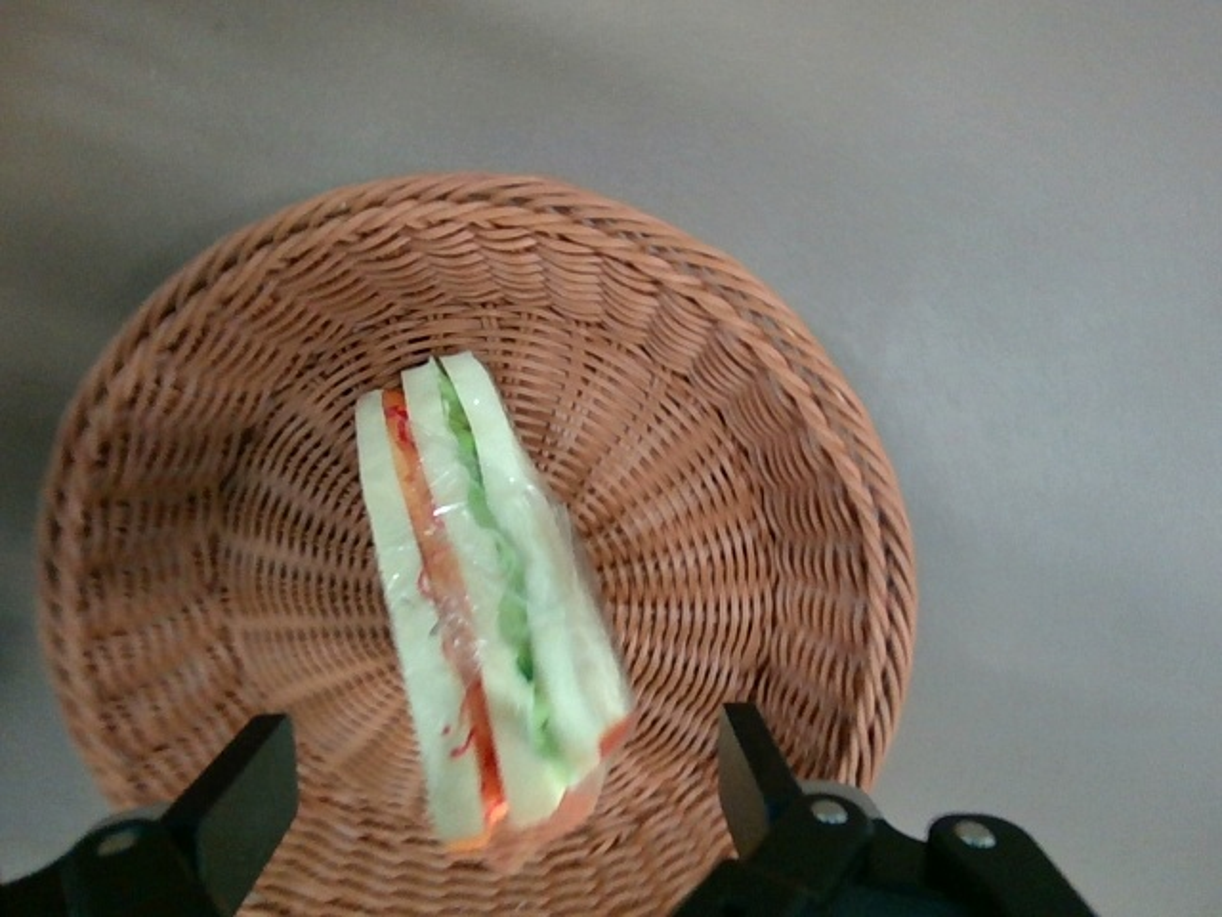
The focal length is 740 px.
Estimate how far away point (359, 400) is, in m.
0.252
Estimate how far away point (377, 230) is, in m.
0.226
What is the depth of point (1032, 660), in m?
0.306
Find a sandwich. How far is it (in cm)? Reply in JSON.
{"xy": [520, 698], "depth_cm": 18.5}
